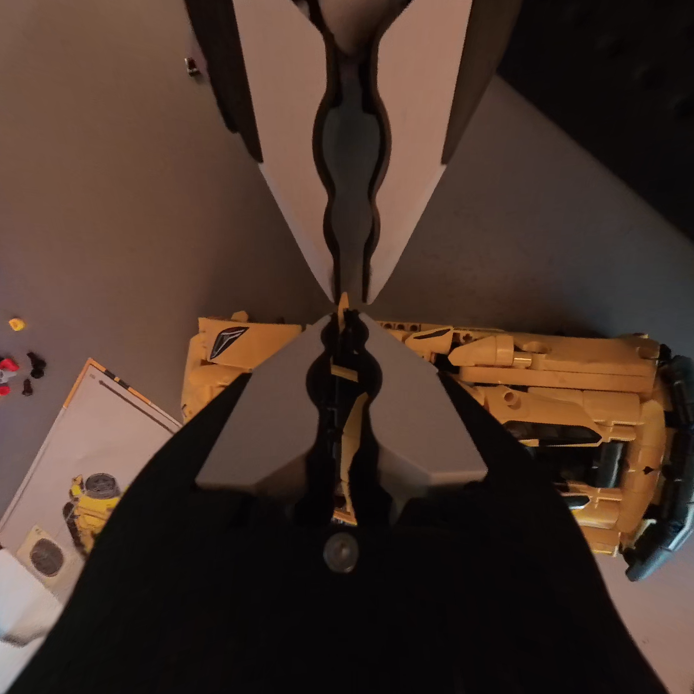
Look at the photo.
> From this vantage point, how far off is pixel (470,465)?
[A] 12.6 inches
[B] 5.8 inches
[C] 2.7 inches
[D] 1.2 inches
[C] 2.7 inches
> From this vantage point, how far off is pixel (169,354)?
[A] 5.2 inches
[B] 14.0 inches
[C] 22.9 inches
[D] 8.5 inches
[D] 8.5 inches
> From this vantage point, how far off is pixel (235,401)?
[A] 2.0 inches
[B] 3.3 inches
[B] 3.3 inches
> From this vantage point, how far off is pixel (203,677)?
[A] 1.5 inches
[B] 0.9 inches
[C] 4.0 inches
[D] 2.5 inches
[A] 1.5 inches
